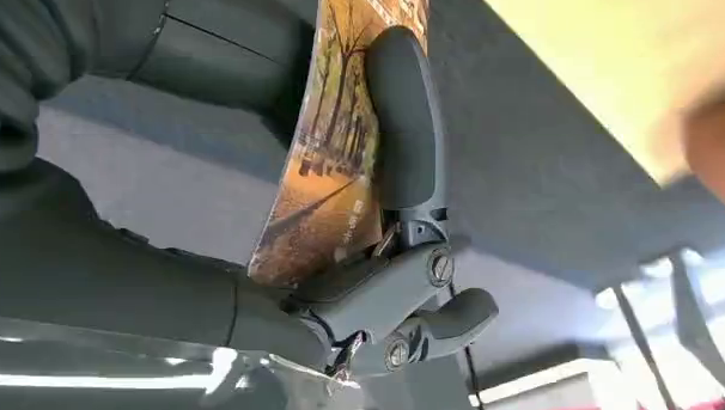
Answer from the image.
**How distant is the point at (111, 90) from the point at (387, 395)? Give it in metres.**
About 0.985 metres.

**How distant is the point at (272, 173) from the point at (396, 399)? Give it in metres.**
About 0.938 metres.

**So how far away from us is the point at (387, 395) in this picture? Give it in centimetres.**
108.1 centimetres from the camera.

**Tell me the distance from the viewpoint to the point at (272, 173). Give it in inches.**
69.2 inches from the camera.

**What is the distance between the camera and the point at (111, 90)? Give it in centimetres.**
Approximately 131.3 centimetres.

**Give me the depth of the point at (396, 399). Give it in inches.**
41.5 inches.

